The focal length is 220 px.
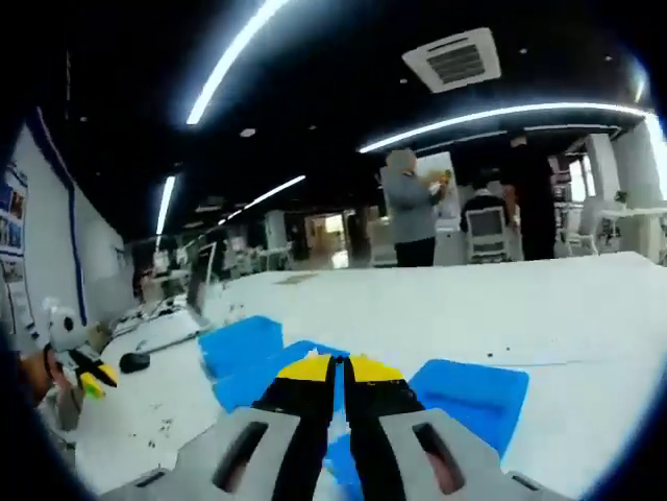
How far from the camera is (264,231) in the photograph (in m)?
4.635

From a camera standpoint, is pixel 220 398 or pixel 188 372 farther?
pixel 188 372

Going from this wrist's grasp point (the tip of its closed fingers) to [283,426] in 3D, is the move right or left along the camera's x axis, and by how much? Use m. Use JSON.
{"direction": "left", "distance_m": 0.027}

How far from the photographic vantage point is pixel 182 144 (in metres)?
2.373

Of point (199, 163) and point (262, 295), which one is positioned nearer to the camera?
point (262, 295)

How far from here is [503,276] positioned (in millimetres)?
540

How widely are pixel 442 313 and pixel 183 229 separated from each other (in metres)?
5.750

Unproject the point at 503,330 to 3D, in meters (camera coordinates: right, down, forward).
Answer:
(0.291, 0.138, 0.289)

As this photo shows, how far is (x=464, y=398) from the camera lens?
16.8 centimetres

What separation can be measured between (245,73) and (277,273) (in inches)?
79.28

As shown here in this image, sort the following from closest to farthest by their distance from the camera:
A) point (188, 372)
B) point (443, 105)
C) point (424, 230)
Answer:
point (188, 372) → point (424, 230) → point (443, 105)

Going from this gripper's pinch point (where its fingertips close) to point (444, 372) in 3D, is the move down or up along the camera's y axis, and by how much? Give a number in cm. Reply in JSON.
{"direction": "down", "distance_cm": 7.3}

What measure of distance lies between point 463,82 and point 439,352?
2.752 meters

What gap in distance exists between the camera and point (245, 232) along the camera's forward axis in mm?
4667

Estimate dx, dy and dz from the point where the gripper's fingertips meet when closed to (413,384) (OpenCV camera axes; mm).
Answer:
(65, 80, 59)

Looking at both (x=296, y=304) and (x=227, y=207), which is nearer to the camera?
(x=296, y=304)

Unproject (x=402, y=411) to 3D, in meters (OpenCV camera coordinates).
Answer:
(0.021, 0.052, 0.055)

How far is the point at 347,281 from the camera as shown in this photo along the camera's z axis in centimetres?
91.7

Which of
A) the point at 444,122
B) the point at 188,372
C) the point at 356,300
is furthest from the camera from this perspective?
the point at 444,122

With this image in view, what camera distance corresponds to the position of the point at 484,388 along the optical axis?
155mm

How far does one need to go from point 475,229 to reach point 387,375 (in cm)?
245.8

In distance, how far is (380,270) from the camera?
0.999m

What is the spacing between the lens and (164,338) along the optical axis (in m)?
0.460

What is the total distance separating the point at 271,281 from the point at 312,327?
77.9cm

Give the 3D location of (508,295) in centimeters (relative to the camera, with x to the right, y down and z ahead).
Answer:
(40.8, 10.5, 40.8)

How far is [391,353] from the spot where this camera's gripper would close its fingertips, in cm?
24.9

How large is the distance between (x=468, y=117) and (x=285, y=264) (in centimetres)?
450.9
